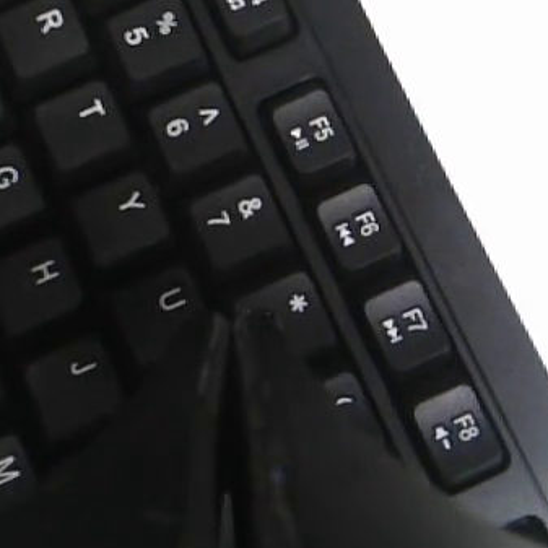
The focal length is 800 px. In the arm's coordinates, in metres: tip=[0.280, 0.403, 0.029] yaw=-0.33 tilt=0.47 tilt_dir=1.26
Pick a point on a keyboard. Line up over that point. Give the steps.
Keyboard: pixel (52, 95)
Spot straight below the gripper: (227, 393)
Error right in the picture ~ -0.033 m
Error up in the picture ~ 0.053 m
Picture right, in the arm's axes = (cos(yaw), sin(yaw)) = (cos(-0.33), sin(-0.33)) = (0.946, -0.324)
Picture up, in the arm's axes = (-sin(yaw), cos(yaw)) = (0.324, 0.946)
Move = error right * picture right + error up * picture up = -0.033 * (0.946, -0.324) + 0.053 * (0.324, 0.946) = (-0.014, 0.061) m
Target = tip + move = (0.280, 0.403) + (-0.014, 0.061) = (0.266, 0.464) m
Distance to move = sqrt((-0.014)**2 + 0.061**2) = 0.063 m
Lined up before moving (within 0.02 m)? 0.063 >= 0.02, so no
